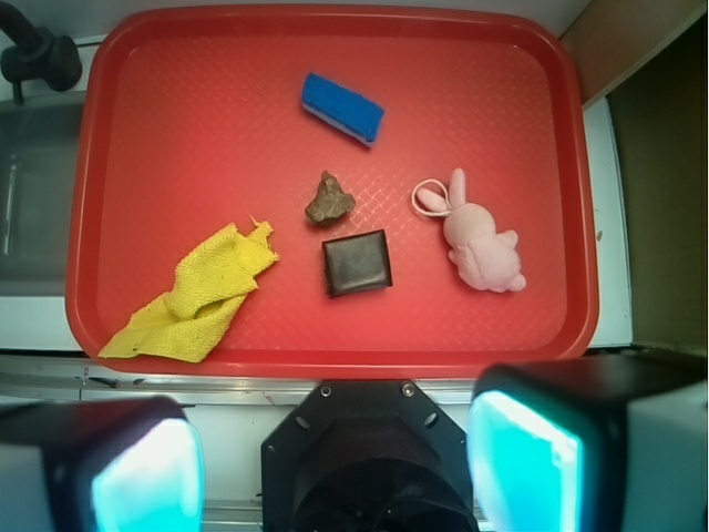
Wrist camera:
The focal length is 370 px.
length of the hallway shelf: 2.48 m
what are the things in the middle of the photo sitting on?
they're on a red plastic tray with a textured surface.
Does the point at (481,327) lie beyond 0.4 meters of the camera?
No.
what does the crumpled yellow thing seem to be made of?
woven or knitted fabric
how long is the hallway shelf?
2.48 m
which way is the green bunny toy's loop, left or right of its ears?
the bunny is pink, and the loop is on the left
